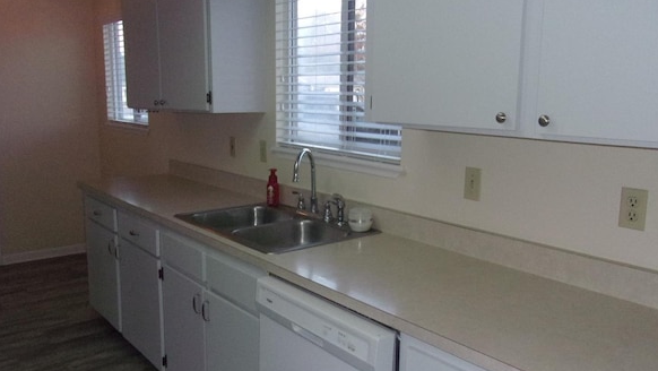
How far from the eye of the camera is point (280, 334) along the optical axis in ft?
5.75

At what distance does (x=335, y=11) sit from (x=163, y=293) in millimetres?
1525

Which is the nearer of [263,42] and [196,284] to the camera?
[196,284]

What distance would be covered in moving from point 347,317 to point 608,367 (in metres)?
0.66

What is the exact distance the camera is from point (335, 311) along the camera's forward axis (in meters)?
1.57

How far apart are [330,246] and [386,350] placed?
0.68m

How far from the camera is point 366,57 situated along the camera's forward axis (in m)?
1.82

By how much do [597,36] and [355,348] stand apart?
0.96m

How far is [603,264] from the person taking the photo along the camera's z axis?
5.13ft

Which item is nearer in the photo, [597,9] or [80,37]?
[597,9]

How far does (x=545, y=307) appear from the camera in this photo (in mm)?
1472

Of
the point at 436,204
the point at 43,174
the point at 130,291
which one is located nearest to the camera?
the point at 436,204

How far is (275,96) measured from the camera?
2863mm

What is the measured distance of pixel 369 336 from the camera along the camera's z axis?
4.64 feet

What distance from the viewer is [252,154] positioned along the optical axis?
10.1ft

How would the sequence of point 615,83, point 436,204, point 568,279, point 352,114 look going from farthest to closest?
point 352,114 → point 436,204 → point 568,279 → point 615,83

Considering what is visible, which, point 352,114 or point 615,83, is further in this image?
point 352,114

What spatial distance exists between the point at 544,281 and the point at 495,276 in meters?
0.14

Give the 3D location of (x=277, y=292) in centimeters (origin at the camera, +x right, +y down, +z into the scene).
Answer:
(-16, 34, 175)

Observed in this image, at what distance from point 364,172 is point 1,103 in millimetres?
3528

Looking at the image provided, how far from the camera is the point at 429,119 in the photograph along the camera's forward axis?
5.34ft

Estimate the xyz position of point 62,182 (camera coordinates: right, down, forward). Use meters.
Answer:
(-2.33, -0.02, 4.83)

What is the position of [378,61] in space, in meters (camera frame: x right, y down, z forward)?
(0.16, -0.40, 1.78)
